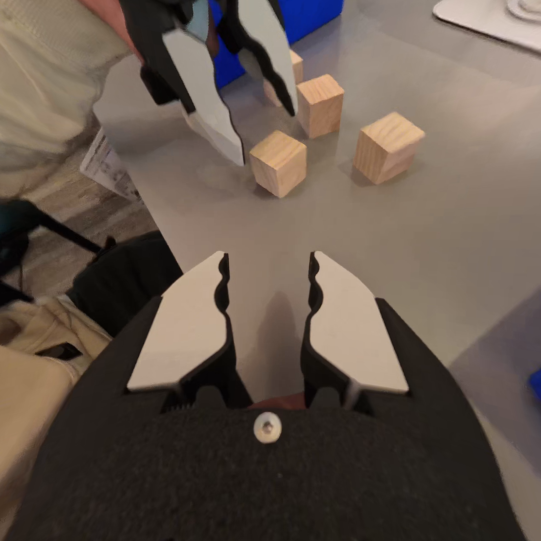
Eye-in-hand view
Query: Along the viewing direction, how far away is the surface at [69, 443]? [cm]
Result: 5.0 cm
Query: Along the viewing direction, how far away is the surface at [208, 152]? [cm]
Result: 28.3 cm
Query: Along the viewing direction, how far away is the surface at [359, 306]? [cm]
Result: 8.7 cm
